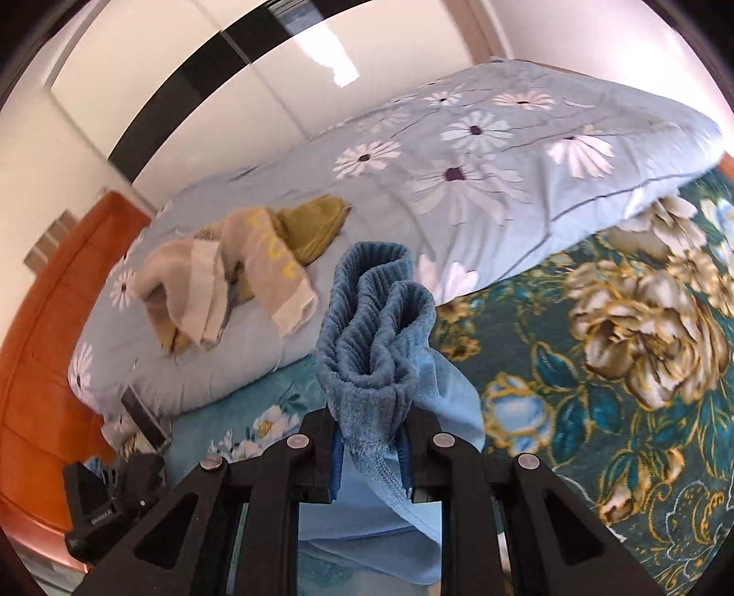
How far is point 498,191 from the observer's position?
296 mm

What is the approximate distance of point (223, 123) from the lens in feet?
3.655

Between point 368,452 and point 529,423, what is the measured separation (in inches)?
7.47

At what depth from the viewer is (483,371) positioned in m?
0.255

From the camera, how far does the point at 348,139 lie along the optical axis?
0.766 m

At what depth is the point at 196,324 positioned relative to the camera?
0.467 m

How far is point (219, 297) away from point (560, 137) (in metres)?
0.658

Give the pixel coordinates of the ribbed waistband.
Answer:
(374, 330)

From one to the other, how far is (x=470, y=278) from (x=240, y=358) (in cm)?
36.5

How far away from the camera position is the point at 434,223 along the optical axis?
32.8cm

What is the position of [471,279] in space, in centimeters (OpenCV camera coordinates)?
(12.2, -3.9, 30.6)

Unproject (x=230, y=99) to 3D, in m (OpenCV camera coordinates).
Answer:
(-0.710, -1.128, 1.024)

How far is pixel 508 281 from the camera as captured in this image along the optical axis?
0.951ft

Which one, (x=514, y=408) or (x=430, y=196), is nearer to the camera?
(x=514, y=408)

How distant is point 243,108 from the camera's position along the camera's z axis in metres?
1.088

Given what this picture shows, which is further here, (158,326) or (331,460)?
(158,326)

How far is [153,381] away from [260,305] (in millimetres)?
340
